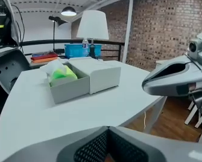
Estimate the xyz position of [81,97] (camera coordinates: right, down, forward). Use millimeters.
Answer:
(-63, 54, 290)

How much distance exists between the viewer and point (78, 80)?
0.267 metres

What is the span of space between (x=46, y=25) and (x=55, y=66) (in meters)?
5.784

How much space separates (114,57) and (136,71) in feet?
7.853

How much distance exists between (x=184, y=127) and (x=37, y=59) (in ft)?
6.447

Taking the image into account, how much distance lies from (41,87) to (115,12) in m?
3.338

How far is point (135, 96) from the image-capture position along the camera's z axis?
30.7 centimetres

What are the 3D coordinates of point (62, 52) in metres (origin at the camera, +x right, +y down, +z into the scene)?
(-0.606, -0.438, 1.347)

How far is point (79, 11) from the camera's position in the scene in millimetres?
4426

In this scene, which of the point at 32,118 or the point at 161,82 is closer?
the point at 161,82

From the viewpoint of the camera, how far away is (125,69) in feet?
1.994

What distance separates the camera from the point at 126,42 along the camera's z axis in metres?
2.407

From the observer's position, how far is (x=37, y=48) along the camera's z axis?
3797 mm

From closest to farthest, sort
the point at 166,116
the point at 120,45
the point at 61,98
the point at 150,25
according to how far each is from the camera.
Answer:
1. the point at 61,98
2. the point at 166,116
3. the point at 150,25
4. the point at 120,45

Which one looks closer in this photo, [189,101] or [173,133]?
[173,133]

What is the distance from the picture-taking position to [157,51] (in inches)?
74.01

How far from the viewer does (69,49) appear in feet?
3.026

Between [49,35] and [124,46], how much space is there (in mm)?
4518

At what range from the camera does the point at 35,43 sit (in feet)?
4.571

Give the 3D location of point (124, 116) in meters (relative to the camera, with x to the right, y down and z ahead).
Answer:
(0.059, 0.092, 0.218)

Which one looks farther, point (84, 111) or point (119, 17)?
point (119, 17)

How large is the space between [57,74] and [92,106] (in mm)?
151

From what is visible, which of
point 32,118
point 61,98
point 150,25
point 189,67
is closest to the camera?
point 189,67
